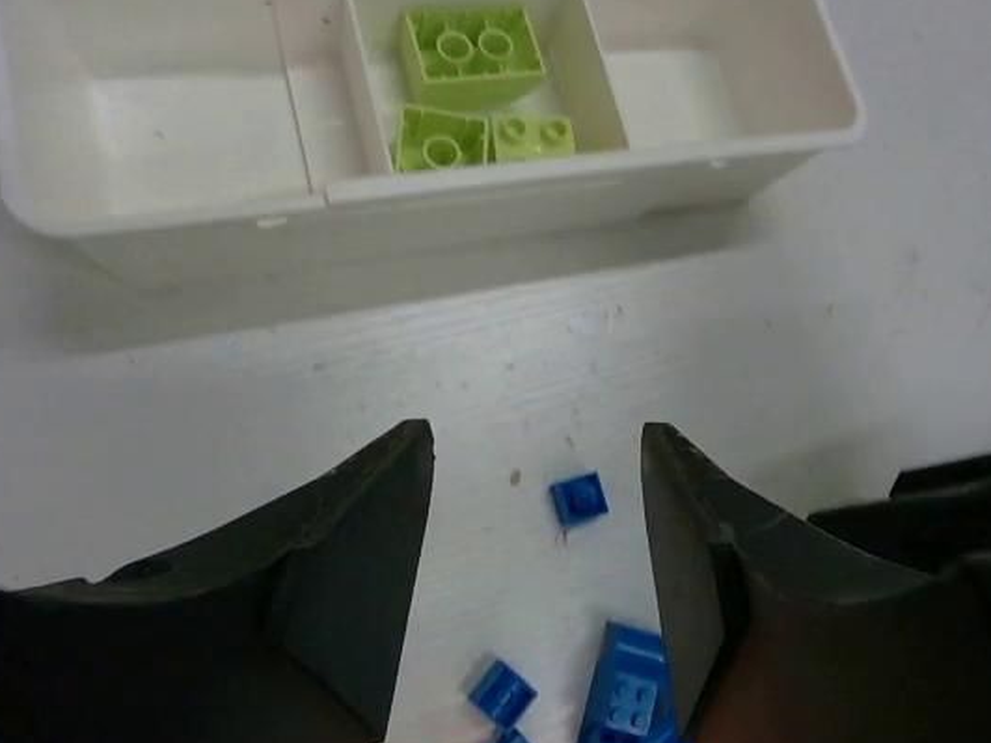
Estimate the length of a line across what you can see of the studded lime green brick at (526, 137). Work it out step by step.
Real size ~ 2.9 cm
Opposite edges: (492, 137), (572, 137)
Size in pixels = 572 - 492 = 80 px
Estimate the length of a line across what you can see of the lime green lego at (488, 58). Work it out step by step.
Real size ~ 5.1 cm
Opposite edges: (403, 58), (541, 58)
Size in pixels = 541 - 403 = 138 px
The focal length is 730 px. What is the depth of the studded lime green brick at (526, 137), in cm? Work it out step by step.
Distance = focal length * real size / size in pixels = 730 * 2.9 / 80 = 26.5 cm
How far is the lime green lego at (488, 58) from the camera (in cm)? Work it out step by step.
Distance = focal length * real size / size in pixels = 730 * 5.1 / 138 = 27.0 cm
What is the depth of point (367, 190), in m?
0.205
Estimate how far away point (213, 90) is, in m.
0.262
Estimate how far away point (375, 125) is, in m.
0.240
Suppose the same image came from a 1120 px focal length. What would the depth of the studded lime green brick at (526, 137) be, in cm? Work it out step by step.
Distance = focal length * real size / size in pixels = 1120 * 2.9 / 80 = 40.6 cm
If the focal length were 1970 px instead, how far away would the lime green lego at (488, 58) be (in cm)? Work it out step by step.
Distance = focal length * real size / size in pixels = 1970 * 5.1 / 138 = 72.8 cm
